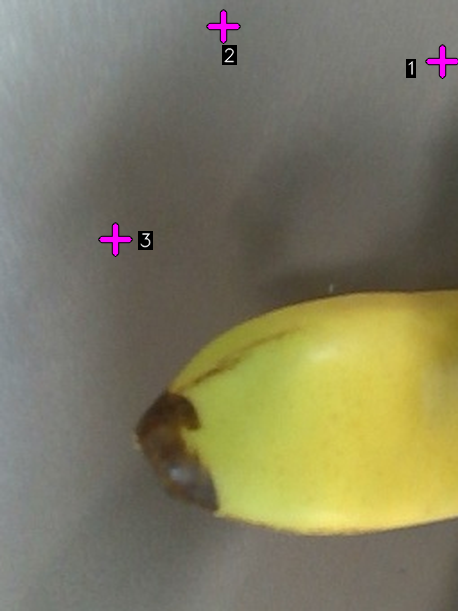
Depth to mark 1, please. 14.3 cm.
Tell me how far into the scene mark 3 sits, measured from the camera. 12.9 cm.
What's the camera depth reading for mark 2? 13.0 cm.
